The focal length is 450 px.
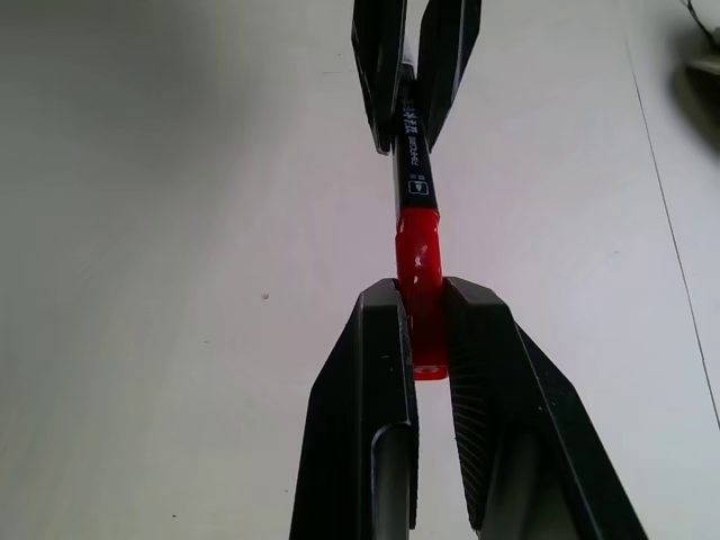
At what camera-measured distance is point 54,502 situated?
115 mm

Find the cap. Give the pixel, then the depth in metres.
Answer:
(419, 263), 0.100 metres

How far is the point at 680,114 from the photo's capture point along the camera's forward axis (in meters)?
0.324

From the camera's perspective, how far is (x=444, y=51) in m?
0.130

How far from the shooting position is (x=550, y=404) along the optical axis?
62 millimetres

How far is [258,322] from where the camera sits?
155 mm

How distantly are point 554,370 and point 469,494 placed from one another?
0.025 m

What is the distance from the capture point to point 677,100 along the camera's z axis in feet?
1.086

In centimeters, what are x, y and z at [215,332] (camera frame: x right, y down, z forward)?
(-4.7, 2.1, 14.9)

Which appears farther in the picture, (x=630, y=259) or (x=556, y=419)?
(x=630, y=259)

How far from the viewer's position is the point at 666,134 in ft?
0.999

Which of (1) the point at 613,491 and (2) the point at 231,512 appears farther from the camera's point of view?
(2) the point at 231,512

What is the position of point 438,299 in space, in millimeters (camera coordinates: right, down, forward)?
(18, 7, 96)

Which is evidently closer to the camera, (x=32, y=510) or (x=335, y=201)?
(x=32, y=510)

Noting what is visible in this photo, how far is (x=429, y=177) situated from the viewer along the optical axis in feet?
0.386

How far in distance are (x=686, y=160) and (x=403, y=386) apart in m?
0.337

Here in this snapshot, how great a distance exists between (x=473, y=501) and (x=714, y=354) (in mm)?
230
